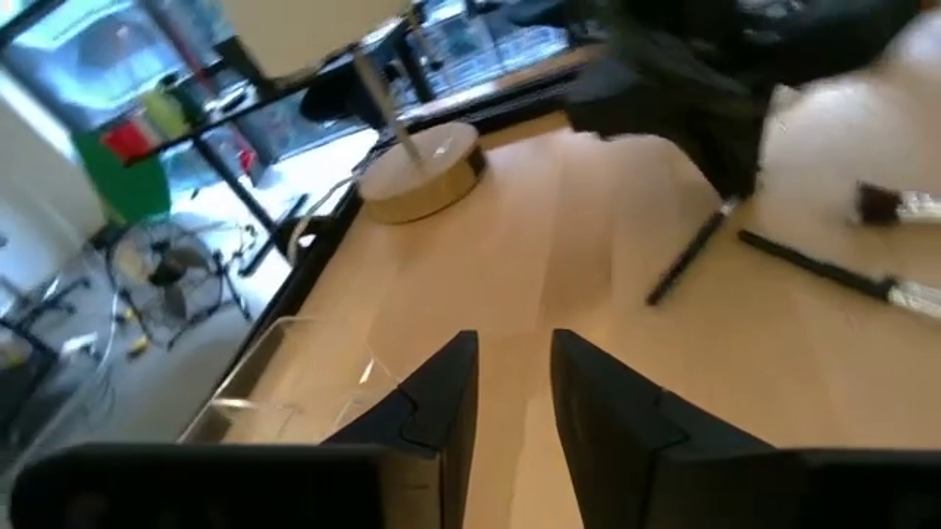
**Pulling the thin dark brush at (877, 199) to centre it in the picture: is the leading edge its left or right side?**
Left.

**Suppose a sheet of paper hides the photo's left half. Would most of the thin dark brush at (877, 199) be hidden?**
No.

